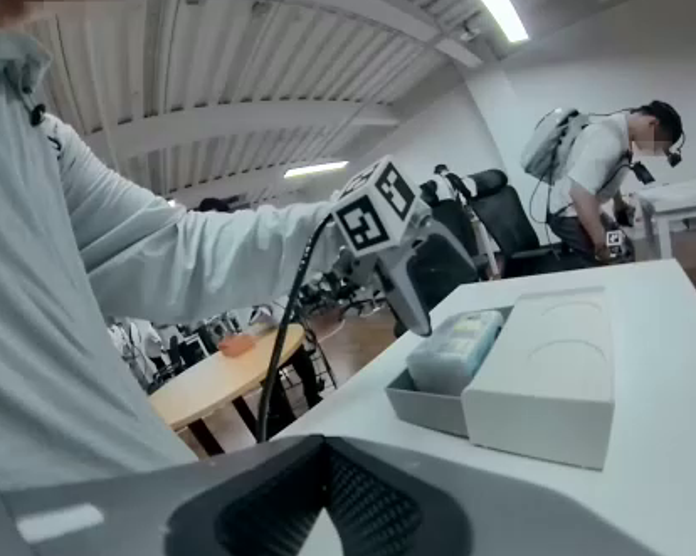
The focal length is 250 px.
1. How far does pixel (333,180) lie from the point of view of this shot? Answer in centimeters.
Roughly 465.5 cm.
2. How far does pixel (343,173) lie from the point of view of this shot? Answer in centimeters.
Roughly 462.2 cm.
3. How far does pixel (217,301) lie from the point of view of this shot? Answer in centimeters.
Roughly 33.4 cm.
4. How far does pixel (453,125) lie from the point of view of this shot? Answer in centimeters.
Roughly 324.1 cm.
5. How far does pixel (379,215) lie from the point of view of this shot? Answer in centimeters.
Roughly 26.0 cm.
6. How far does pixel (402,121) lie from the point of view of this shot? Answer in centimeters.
Roughly 372.3 cm.
